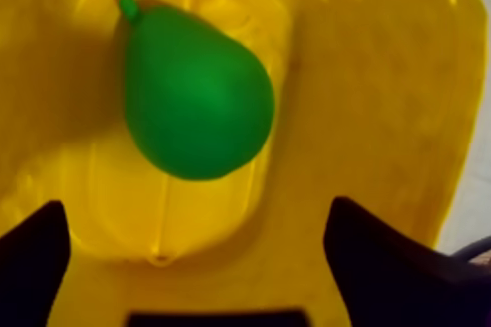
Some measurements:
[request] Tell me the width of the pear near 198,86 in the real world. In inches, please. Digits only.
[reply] 2.3
